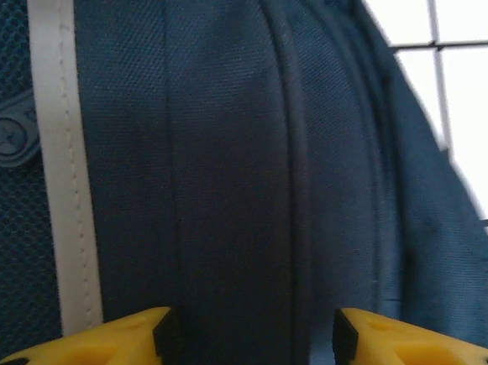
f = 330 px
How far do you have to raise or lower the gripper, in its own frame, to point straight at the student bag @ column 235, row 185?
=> 3.4 centimeters up
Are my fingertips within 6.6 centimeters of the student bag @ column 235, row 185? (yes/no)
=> yes
